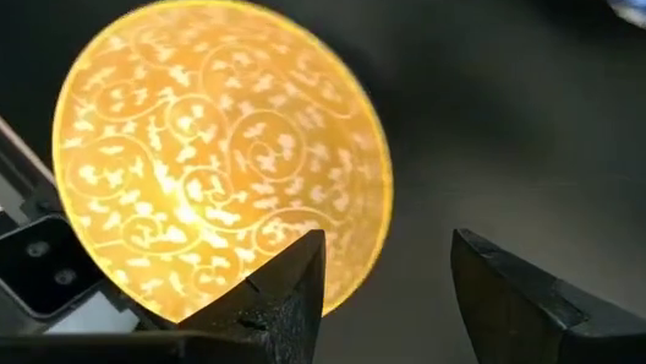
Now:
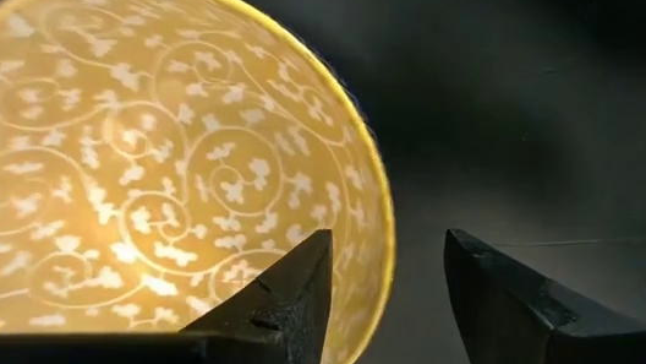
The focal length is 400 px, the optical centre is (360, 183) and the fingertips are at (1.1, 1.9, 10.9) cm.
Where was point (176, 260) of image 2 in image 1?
[224, 220]
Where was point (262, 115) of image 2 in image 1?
[285, 99]
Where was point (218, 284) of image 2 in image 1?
[259, 238]
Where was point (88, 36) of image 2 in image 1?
[158, 46]
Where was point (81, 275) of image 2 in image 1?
[156, 231]
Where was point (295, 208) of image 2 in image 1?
[316, 172]
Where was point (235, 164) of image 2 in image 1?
[266, 140]
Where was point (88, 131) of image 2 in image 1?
[153, 120]
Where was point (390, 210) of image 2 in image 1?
[388, 168]
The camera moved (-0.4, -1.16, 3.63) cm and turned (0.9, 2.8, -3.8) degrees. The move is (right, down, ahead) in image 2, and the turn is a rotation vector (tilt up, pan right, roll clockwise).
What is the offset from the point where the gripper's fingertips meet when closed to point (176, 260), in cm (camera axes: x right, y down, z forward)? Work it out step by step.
Match in image 1: (224, 220)
Lens distortion: small
Without the rotation = (224, 220) rotated by (-0.9, -2.8, 3.8) degrees = (199, 217)
Parallax in y = 217 − 260 = -43 px
Pixels from centre = 217 − 183 = 34 px
Depth = (focal length × move down − pixels from centre × move ahead) / parallax = (400 × (-1.16) − 34 × 3.63) / (-43) = (-464 − 123.42) / (-43) = -587.42 / (-43) = 13.7 cm
Right of the camera = (x − centre x) × depth / focal length = (176 − 360) × 13.7 / 400 = -6.3 cm
Down from the camera = (y − centre y) × depth / focal length = (260 − 183) × 13.7 / 400 = 2.6 cm
From the fingertips = (right, down, depth) − fingertips = (-6.3, 2.6, 13.7) − (1.1, 1.9, 10.9) = (-7.4, 0.7, 2.8) cm
Would closing now pinch that exact spot? no
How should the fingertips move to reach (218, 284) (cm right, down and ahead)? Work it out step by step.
Match in image 1: (259, 238)
Lens distortion: small
Without the rotation = (259, 238) rotated by (-0.9, -2.8, 3.8) degrees = (234, 238)
Parallax in y = 238 − 284 = -46 px
Pixels from centre = 238 − 183 = 55 px
Depth = (focal length × move down − pixels from centre × move ahead) / parallax = (400 × (-1.16) − 55 × 3.63) / (-46) = (-464 − 199.65) / (-46) = -663.65 / (-46) = 14.4 cm
Right of the camera = (x − centre x) × depth / focal length = (218 − 360) × 14.4 / 400 = -5.1 cm
Down from the camera = (y − centre y) × depth / focal length = (284 − 183) × 14.4 / 400 = 3.6 cm
From the fingertips = (right, down, depth) − fingertips = (-5.1, 3.6, 14.4) − (1.1, 1.9, 10.9) = (-6.2, 1.7, 3.5) cm
Would closing now pinch that exact spot? no
